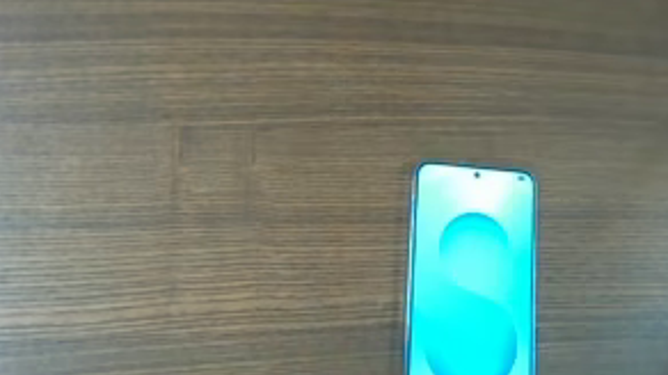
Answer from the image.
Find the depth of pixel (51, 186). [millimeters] 371 millimeters
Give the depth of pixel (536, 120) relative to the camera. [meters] 0.422 meters
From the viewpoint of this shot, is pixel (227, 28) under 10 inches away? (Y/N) N
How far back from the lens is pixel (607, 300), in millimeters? 412 millimeters
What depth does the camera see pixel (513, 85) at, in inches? 16.7 inches
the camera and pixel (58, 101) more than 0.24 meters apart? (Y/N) Y
